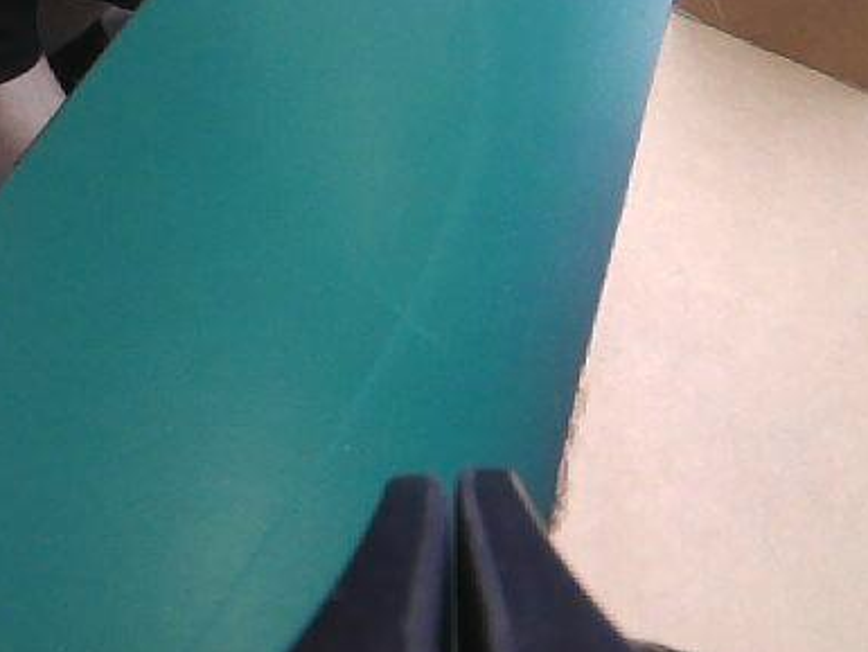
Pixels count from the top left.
the box seen at <864, 470> along-axis offset from the fingertips: 18.1 centimeters
the box seen at <864, 470> horizontal side vs hand: right
